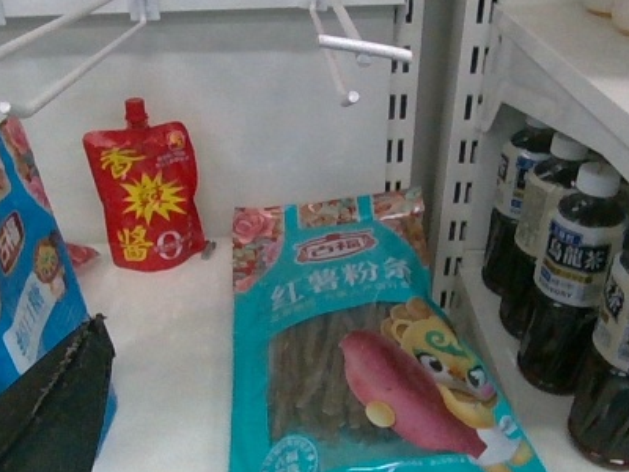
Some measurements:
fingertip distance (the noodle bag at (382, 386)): 14 in
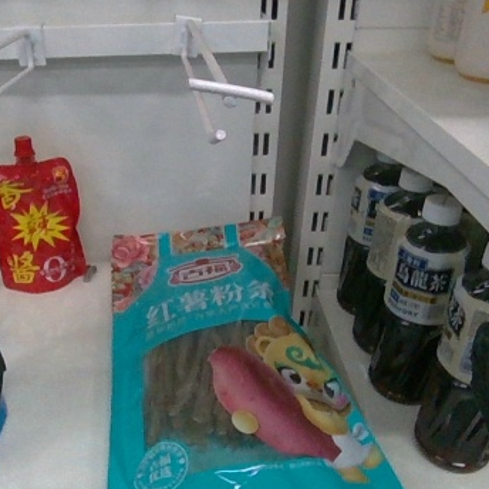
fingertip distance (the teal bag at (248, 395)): 14 in
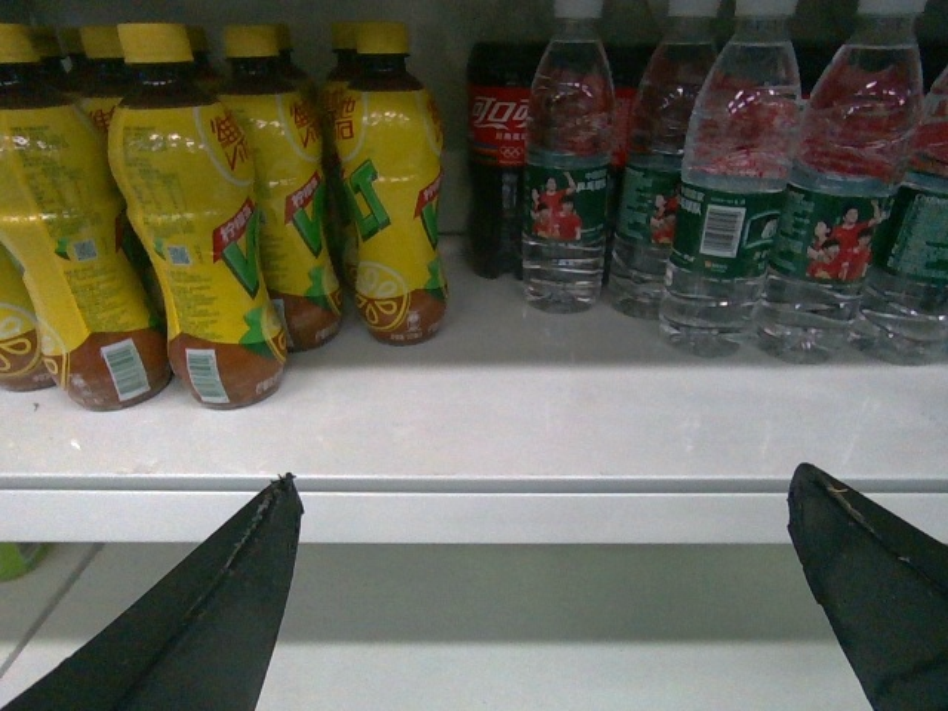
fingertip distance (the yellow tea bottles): 11 in
